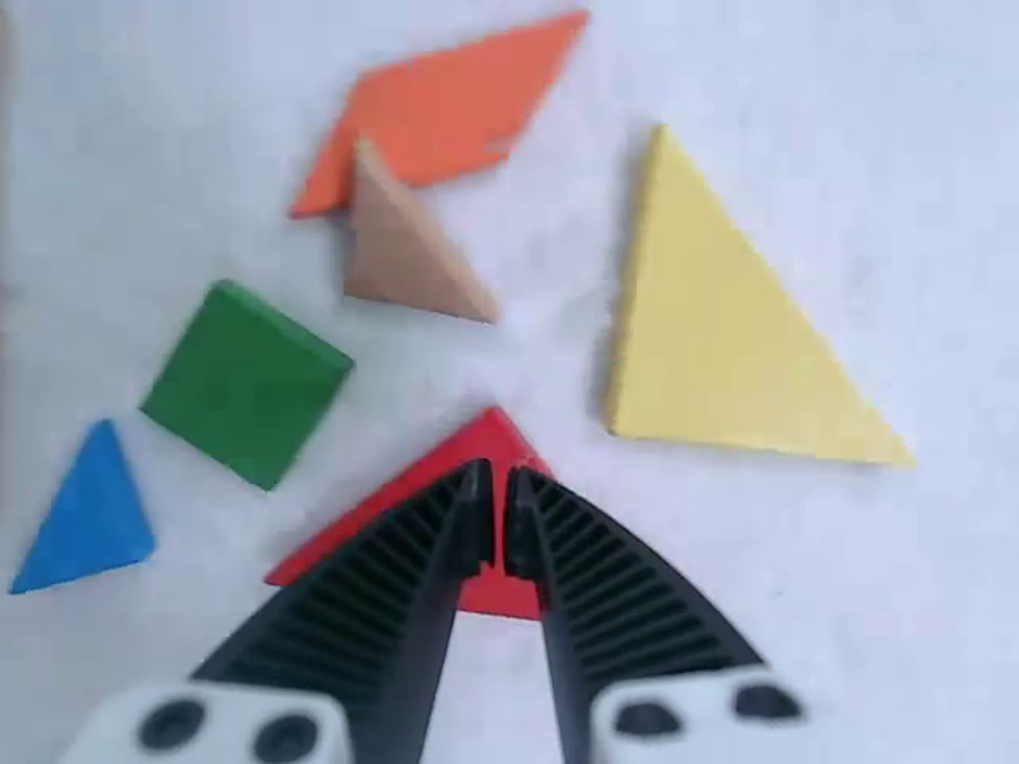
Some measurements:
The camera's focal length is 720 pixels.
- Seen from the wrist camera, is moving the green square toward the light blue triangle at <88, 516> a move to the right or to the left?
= left
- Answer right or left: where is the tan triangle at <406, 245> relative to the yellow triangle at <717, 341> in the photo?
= left
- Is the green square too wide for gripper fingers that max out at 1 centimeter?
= Yes.
